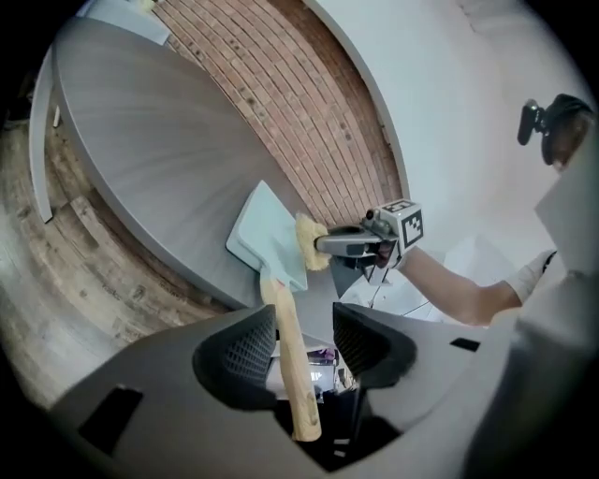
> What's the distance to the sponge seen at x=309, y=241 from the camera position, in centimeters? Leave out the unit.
21.3
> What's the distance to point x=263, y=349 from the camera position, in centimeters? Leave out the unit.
7.5
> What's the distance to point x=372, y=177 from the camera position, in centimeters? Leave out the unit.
84.0
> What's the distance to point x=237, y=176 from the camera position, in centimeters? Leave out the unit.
27.5
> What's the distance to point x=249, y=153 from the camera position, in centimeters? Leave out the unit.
41.3
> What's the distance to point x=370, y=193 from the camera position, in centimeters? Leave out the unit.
90.4
